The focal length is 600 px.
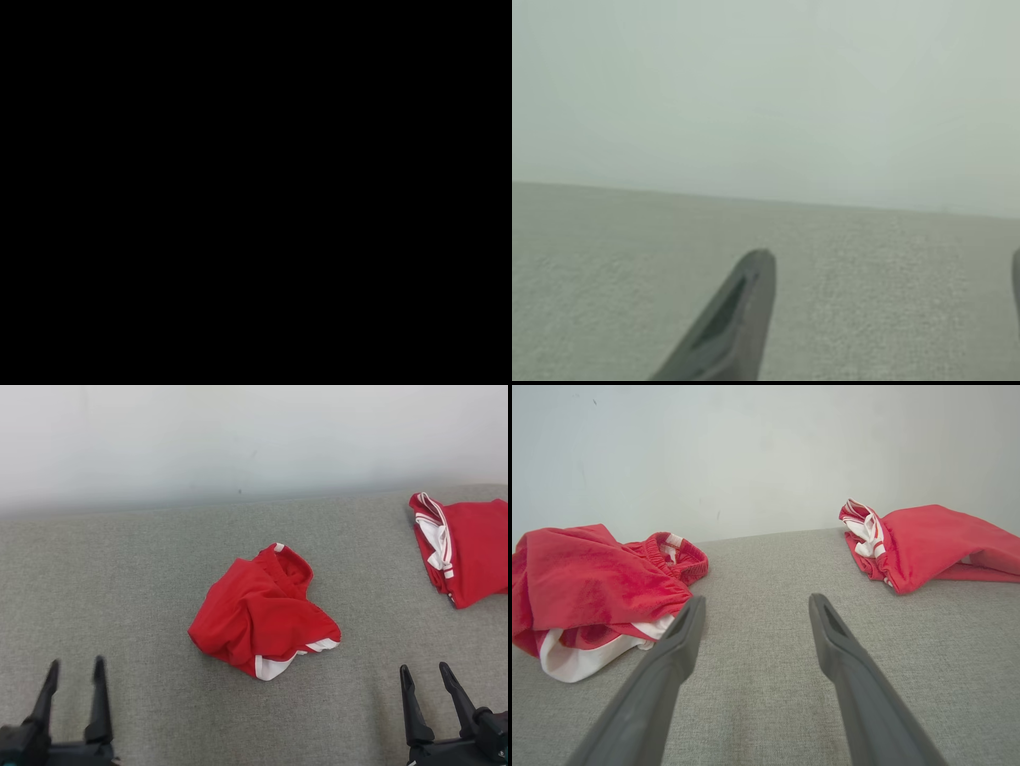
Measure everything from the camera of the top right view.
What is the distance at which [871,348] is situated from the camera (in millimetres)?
273

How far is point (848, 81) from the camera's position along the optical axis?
554mm

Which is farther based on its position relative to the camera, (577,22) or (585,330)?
(577,22)

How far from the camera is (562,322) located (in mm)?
300

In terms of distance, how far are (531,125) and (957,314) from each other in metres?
0.455

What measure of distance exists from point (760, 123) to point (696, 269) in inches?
10.31

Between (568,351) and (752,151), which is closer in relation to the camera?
(568,351)

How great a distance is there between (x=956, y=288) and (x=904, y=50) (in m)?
0.287

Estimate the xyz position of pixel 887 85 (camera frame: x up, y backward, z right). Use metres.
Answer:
(0.098, -0.552, 0.114)

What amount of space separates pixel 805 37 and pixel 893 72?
0.085 m

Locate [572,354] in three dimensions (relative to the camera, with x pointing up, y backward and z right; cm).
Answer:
(-7.4, -27.8, -8.5)

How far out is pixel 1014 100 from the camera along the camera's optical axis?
0.542 metres

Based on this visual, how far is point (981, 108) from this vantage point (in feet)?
1.798

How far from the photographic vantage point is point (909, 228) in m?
0.394

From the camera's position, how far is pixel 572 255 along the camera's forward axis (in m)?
0.359

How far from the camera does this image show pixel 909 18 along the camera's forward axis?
0.529 metres

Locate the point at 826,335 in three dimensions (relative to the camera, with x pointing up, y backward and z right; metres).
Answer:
(-0.071, -0.284, 0.029)

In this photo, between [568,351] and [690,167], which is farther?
[690,167]

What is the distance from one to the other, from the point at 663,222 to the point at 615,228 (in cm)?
2.9

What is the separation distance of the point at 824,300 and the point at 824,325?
0.022 meters

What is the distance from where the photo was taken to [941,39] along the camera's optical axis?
0.531 m
